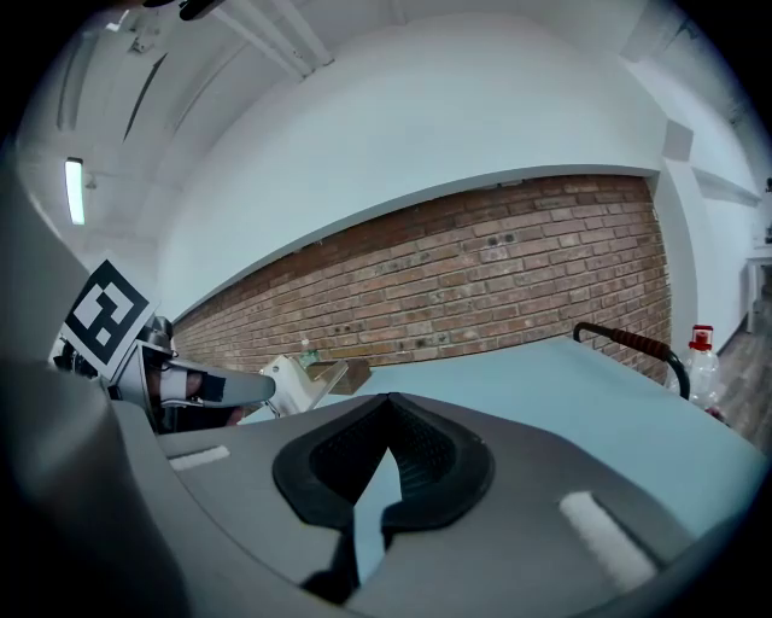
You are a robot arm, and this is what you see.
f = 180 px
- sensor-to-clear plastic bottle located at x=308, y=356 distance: 73.2 cm.
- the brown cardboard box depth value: 64.1 cm.
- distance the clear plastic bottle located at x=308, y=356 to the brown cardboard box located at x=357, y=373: 25.1 cm.
